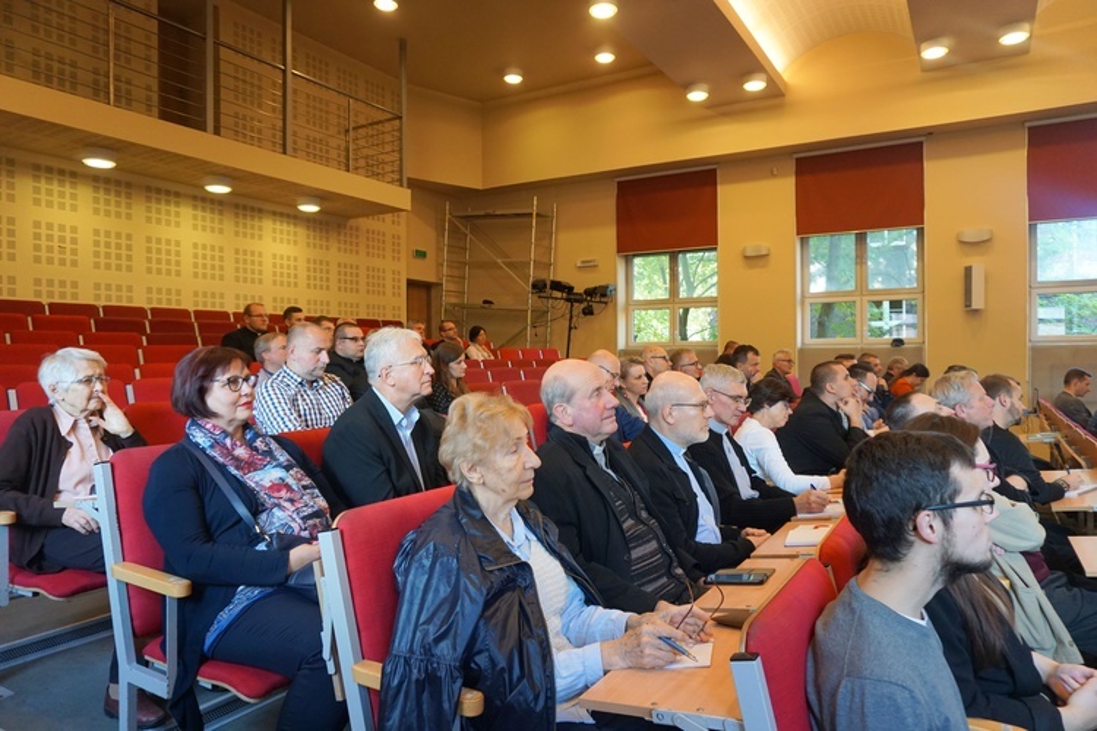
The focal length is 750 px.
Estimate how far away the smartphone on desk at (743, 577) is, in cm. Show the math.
Opposite edges: (706, 577), (770, 577)
Real span ~ 16.8 cm
Span in the image = 770 - 706 = 64 px
Distance from the camera = focal length * real span / span in the image = 750 * 16.8 / 64 = 196.9 cm
